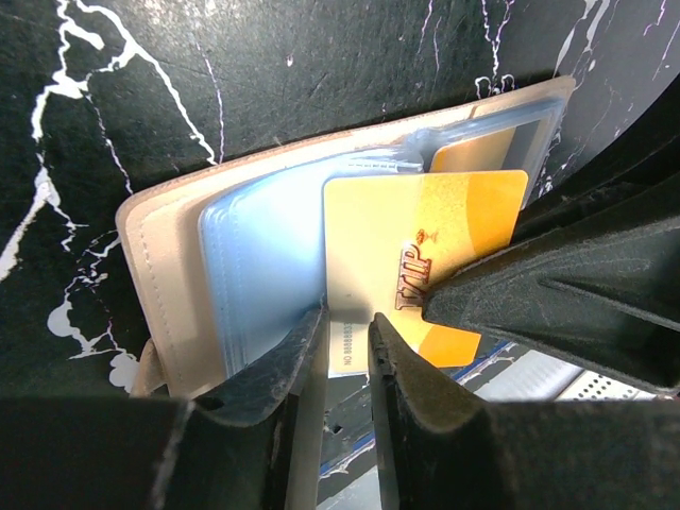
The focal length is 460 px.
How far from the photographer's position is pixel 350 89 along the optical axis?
109 mm

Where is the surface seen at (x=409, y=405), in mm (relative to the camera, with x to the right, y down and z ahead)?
(11, 23, 70)

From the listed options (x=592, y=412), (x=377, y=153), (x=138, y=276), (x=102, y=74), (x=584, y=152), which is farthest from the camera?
(x=584, y=152)

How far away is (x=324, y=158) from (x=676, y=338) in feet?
0.386

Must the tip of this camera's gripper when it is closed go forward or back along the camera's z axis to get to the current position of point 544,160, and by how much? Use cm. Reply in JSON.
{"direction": "forward", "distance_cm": 4.7}

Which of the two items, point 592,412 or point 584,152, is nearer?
point 592,412

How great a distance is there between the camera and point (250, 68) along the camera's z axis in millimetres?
91

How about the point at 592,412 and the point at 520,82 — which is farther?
the point at 520,82

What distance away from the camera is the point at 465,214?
0.416 feet

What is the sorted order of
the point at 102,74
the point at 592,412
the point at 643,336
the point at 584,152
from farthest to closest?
the point at 584,152 → the point at 643,336 → the point at 102,74 → the point at 592,412

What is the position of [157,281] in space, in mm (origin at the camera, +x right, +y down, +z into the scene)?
(-40, 6, 102)

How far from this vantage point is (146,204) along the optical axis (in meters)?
0.090

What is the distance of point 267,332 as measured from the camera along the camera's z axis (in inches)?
5.32

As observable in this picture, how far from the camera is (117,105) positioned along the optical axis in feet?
0.264

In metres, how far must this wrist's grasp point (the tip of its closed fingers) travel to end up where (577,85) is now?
0.127

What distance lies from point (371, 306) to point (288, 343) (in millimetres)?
45

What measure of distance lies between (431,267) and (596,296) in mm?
47

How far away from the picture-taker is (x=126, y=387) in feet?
0.405

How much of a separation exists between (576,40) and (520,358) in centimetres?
31.6

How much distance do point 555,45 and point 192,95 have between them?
124mm

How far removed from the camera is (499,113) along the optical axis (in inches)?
5.61

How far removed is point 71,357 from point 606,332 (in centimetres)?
14.9

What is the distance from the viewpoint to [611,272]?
0.419 ft

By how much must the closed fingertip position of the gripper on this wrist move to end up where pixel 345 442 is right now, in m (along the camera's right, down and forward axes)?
(0.002, 0.087, 0.110)

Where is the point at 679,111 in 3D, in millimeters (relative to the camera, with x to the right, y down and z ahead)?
(96, -41, 126)

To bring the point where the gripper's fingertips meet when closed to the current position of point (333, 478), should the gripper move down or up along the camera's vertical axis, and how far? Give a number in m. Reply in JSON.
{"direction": "down", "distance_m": 0.118}

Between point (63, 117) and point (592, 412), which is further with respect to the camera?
point (63, 117)
